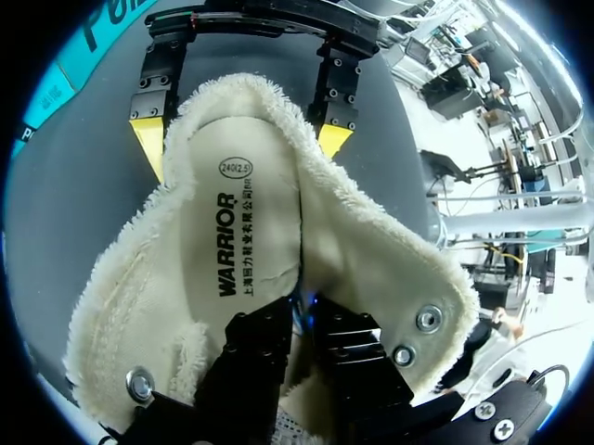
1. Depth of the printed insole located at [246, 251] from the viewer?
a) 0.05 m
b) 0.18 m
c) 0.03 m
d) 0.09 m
d) 0.09 m
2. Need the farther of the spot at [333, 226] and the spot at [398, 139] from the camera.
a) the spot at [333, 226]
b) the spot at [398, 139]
b) the spot at [398, 139]
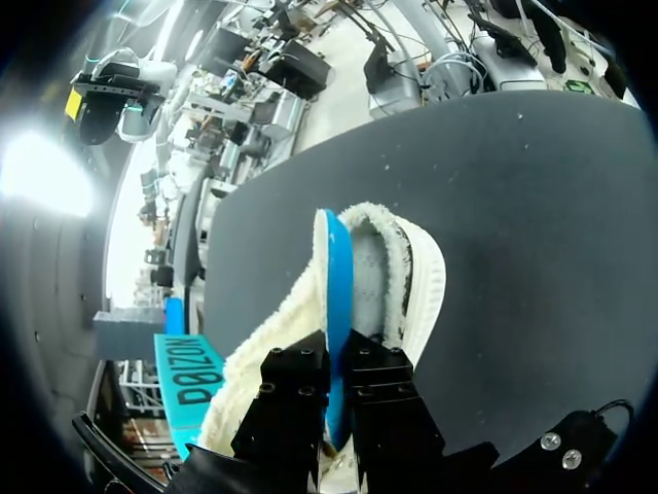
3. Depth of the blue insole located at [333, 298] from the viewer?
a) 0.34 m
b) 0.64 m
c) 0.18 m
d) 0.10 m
d) 0.10 m
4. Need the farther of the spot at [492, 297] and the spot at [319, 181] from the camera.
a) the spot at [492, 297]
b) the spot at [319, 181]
b) the spot at [319, 181]
